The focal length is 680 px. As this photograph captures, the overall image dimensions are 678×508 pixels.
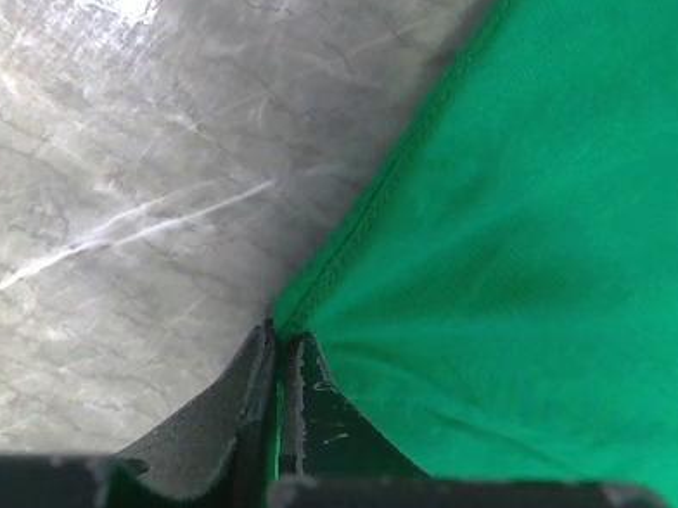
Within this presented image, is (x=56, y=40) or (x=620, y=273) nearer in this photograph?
(x=56, y=40)

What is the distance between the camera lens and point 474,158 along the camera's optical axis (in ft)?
0.43

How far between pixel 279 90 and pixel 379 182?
2.7 centimetres

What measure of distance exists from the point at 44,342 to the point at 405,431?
0.09 metres

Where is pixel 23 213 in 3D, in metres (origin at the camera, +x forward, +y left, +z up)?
(0.133, 0.063, 0.008)

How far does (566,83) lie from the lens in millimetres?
125

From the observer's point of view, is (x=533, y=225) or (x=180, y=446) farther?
(x=533, y=225)

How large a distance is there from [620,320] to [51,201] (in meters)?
0.13

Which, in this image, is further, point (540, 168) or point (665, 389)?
point (665, 389)

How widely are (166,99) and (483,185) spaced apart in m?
0.06

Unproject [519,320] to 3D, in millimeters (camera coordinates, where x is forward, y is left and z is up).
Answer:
(156, -41, -15)

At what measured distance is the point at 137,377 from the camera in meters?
0.16

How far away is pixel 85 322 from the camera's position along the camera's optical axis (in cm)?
14.9

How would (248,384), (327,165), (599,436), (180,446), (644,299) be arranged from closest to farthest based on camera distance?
1. (180,446)
2. (248,384)
3. (327,165)
4. (644,299)
5. (599,436)

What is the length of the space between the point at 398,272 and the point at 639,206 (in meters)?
0.05

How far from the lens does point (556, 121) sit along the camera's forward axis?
129 millimetres

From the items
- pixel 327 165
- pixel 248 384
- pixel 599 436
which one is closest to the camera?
pixel 248 384

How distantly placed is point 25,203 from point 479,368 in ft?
0.35

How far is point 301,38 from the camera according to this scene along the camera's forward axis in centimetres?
11.8

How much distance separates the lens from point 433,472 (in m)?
0.18

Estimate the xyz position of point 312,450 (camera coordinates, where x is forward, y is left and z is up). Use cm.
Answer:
(8.1, 0.3, -2.4)

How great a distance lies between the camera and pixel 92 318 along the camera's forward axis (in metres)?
0.15

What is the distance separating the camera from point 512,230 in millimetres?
142
